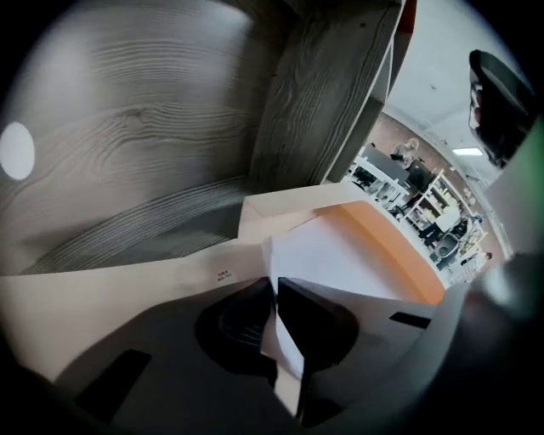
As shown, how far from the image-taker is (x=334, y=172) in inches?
13.89

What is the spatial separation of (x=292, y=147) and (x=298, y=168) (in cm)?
3.1

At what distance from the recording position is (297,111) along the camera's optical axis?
137 millimetres

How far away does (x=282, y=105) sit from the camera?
0.140 metres

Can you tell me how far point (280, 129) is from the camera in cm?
16.0

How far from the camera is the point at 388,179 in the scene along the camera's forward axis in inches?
62.32

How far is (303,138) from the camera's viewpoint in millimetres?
151

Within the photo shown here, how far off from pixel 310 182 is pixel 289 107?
0.107 meters

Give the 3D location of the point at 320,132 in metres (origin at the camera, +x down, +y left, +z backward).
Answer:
(-0.106, -0.058, -0.137)

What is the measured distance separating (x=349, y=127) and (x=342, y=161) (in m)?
0.248

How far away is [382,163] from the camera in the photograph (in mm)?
1597

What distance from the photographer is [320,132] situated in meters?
0.137

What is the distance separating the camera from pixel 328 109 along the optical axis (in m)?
0.118

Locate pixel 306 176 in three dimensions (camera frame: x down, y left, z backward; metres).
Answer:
(-0.058, -0.047, -0.175)

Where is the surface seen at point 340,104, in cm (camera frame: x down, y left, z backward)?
(-12.8, -7.7, -10.8)
